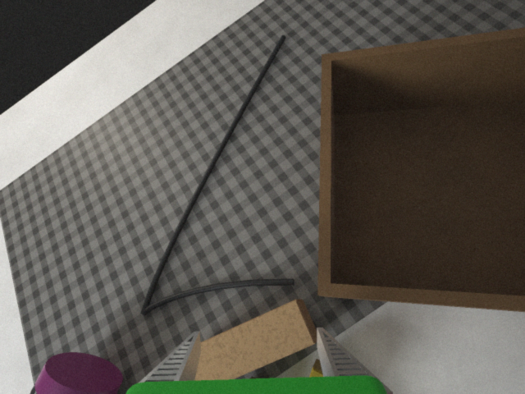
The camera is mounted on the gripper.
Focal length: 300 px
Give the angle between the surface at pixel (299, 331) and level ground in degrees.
0
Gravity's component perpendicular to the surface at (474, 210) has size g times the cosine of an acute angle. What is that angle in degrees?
0
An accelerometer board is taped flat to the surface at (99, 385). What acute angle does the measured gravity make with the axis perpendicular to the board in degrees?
90
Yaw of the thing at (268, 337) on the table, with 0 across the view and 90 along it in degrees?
23
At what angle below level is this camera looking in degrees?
66
